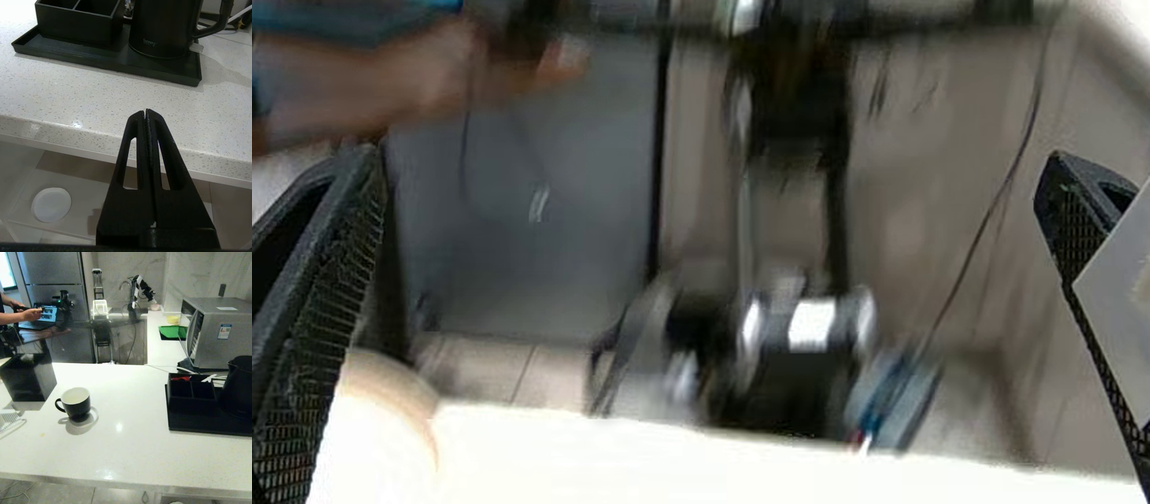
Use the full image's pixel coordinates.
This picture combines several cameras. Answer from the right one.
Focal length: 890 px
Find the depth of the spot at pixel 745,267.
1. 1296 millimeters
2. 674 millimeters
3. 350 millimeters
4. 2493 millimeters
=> 1
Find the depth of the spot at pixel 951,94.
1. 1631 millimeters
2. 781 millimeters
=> 1
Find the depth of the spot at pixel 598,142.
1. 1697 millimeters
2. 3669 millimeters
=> 1
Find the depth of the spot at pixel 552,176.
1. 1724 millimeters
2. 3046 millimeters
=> 1
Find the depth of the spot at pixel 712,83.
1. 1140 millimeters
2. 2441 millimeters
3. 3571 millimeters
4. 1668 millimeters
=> 4
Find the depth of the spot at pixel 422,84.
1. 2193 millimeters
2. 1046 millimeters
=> 2
